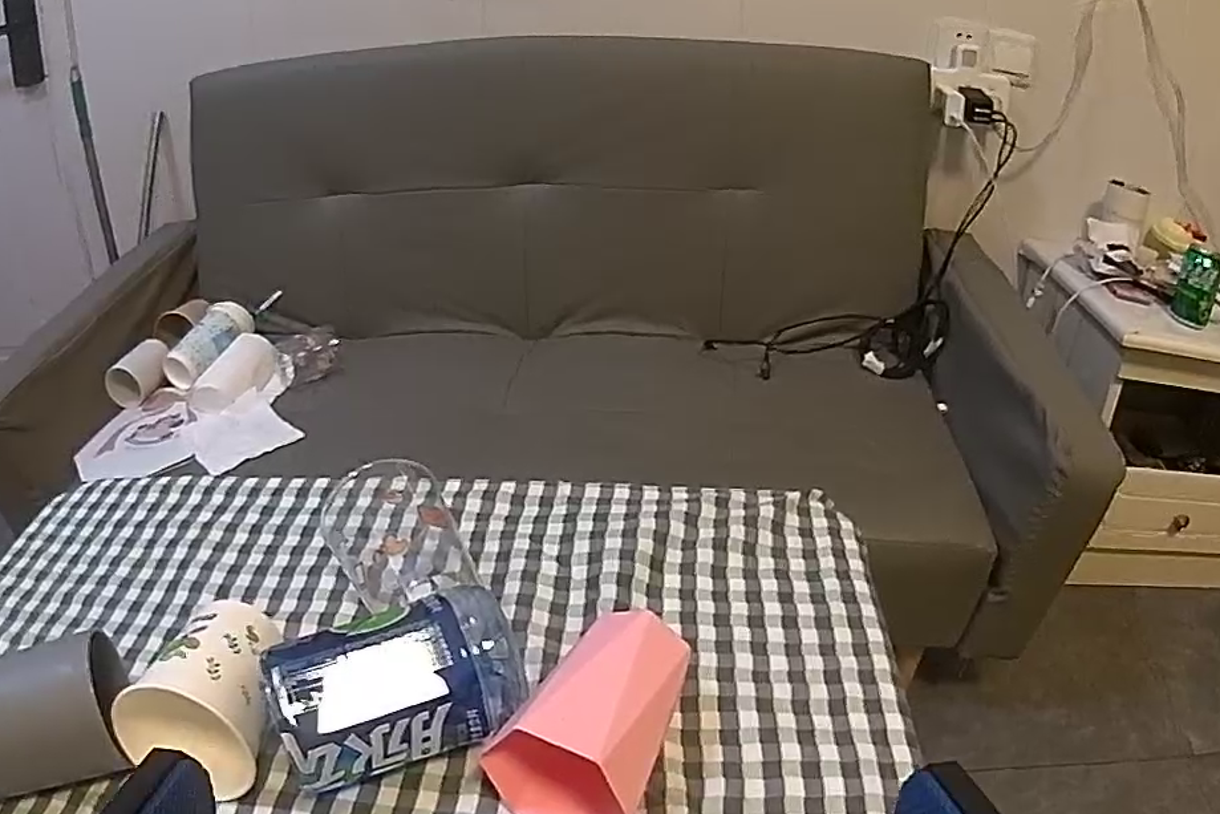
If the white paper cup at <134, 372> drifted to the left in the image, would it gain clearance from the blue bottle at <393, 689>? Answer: yes
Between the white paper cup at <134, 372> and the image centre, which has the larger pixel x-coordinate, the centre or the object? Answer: the centre
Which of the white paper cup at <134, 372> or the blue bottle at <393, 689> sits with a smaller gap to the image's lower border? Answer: the blue bottle
